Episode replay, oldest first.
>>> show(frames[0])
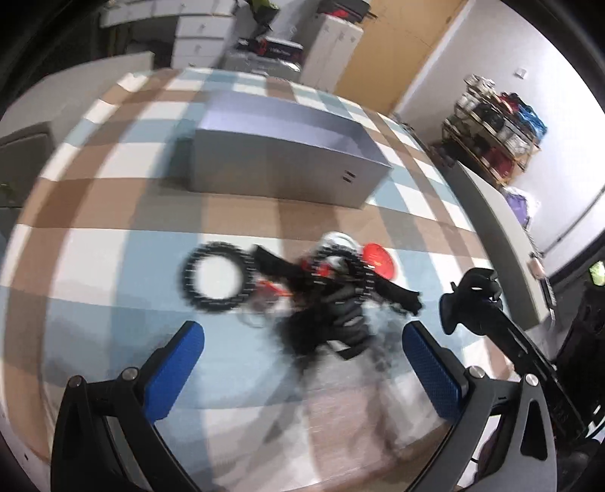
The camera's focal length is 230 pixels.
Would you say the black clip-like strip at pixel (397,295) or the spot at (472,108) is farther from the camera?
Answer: the spot at (472,108)
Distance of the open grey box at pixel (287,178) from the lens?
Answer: 19.7 cm
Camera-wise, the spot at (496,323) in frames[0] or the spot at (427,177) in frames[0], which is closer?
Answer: the spot at (496,323) in frames[0]
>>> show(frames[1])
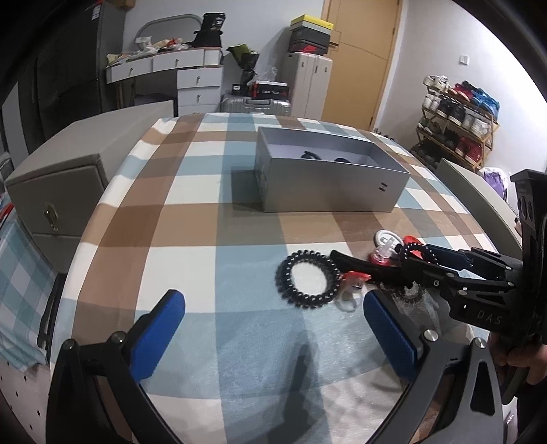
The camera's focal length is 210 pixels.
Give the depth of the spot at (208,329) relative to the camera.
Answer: 12.9 cm
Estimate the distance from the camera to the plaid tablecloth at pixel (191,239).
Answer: 18.3 cm
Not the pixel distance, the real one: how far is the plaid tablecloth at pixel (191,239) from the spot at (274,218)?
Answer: 8.7 cm
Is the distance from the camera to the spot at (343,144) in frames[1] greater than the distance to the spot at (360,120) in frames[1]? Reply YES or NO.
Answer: NO
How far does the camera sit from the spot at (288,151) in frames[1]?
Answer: 27.4 cm
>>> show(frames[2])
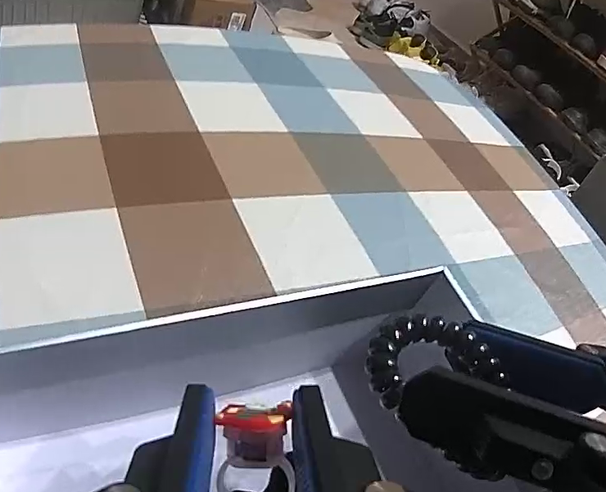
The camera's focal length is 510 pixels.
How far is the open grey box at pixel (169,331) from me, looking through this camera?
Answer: 13.6 cm
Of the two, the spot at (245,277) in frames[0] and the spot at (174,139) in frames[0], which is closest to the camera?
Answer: the spot at (245,277) in frames[0]
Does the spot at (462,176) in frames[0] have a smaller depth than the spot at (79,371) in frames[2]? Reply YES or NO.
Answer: NO
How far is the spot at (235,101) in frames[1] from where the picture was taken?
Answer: 117.6 cm
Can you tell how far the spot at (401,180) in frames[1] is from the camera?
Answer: 22.2 cm
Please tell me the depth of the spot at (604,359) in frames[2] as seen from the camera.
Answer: 13.7 cm
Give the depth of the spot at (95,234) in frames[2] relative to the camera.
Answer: 22.5 cm
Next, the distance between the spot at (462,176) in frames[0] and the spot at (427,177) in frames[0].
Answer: 13.9 cm
